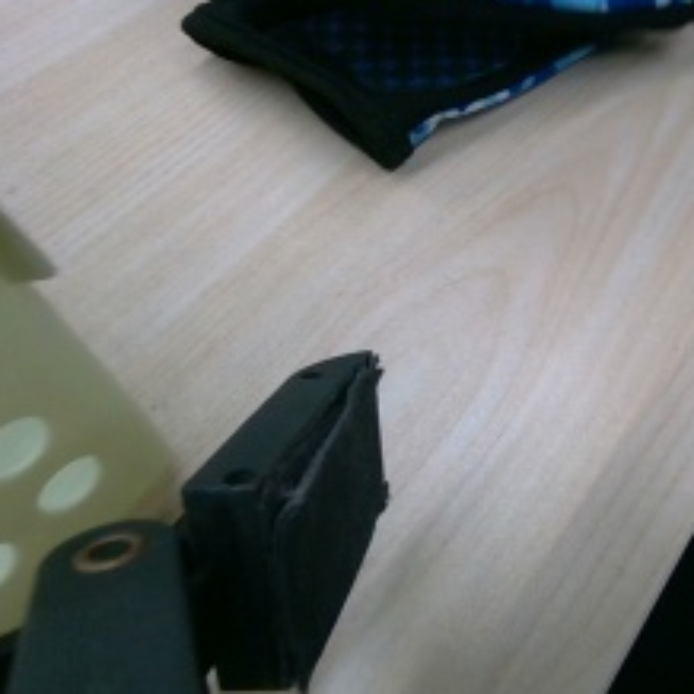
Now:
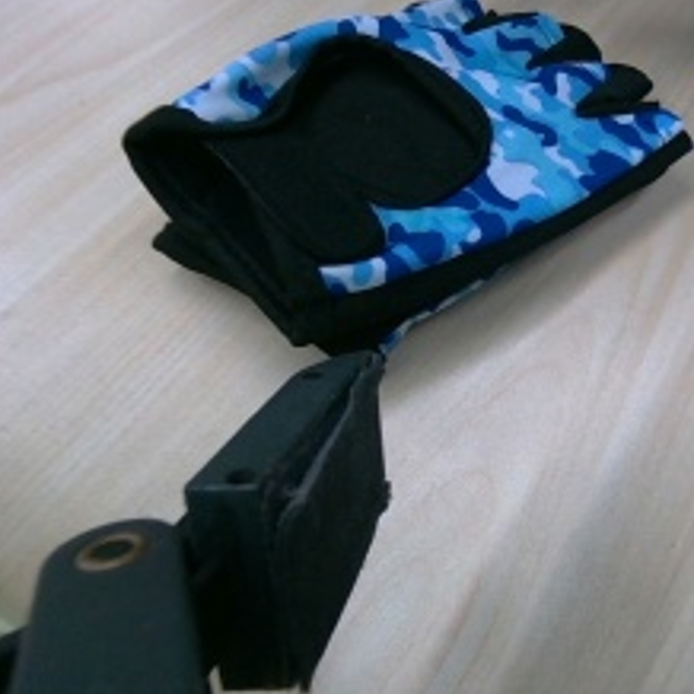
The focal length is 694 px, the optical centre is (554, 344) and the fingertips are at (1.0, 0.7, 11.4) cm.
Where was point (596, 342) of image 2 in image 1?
[609, 177]
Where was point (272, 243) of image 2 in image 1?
[315, 36]
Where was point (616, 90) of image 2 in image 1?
out of view
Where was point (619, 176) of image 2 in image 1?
[641, 8]
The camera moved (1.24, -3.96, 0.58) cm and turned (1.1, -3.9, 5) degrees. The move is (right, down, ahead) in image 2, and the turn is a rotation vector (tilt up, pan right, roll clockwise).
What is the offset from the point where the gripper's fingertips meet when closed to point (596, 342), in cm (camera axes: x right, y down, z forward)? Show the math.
Same point in image 1: (609, 177)
Lens distortion: small
Corrected for the turn = (609, 177) rotated by (-1.1, 3.9, -5) degrees = (642, 184)
Disparity in y = 184 − 342 = -158 px
Pixels from centre = 184 − 344 = -160 px
Depth = (focal length × move down − pixels from centre × move ahead) ÷ disparity = (694 × (-3.96) − (-160) × 0.58) ÷ (-158) = (-2748.24 − (-92.8)) ÷ (-158) = -2655.44 ÷ (-158) = 16.8 cm
Right of the camera = (x − centre x) × depth ÷ focal length = (596 − 554) × 16.8 ÷ 694 = 1.0 cm
Down from the camera = (y − centre y) × depth ÷ focal length = (342 − 344) × 16.8 ÷ 694 = 0.0 cm
Offset = (right, down, depth) − fingertips = (1.0, 0.0, 16.8) − (1.0, 0.7, 11.4) = (0.0, -0.7, 5.4) cm
Would the fingertips close on that exact spot? no
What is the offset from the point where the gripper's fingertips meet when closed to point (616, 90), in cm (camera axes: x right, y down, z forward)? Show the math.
Same point in image 1: out of view, so can't triangulate
Depth by eye ≈ 17.5 cm
Right of the camera = (x − centre x) × depth ÷ focal length = (616 − 554) × 17.5 ÷ 694 = 1.6 cm
Down from the camera = (y − centre y) × depth ÷ focal length = (90 − 344) × 17.5 ÷ 694 = -6.4 cm
Offset = (right, down, depth) − fingertips = (1.6, -6.4, 17.5) − (1.0, 0.7, 11.4) = (0.6, -7.1, 6.1) cm
Would the fingertips close on that exact spot? no
